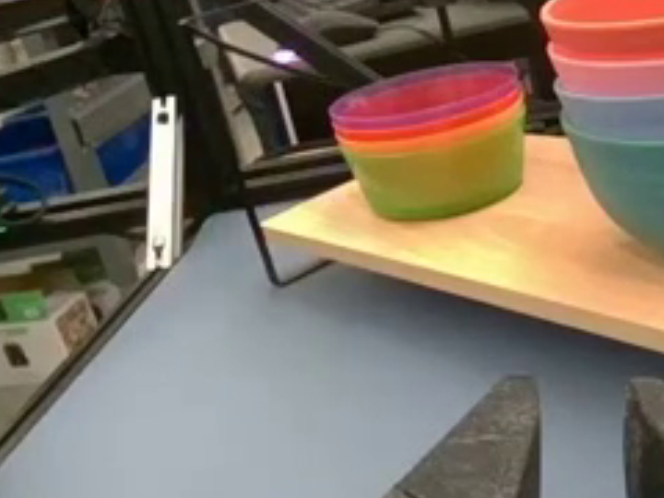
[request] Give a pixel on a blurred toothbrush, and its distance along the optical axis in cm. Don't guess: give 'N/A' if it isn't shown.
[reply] N/A
[request] Where in the image can you see any smaller bowls? Don't guess: give 'N/A' if it isn't shown.
[reply] x=430, y=139
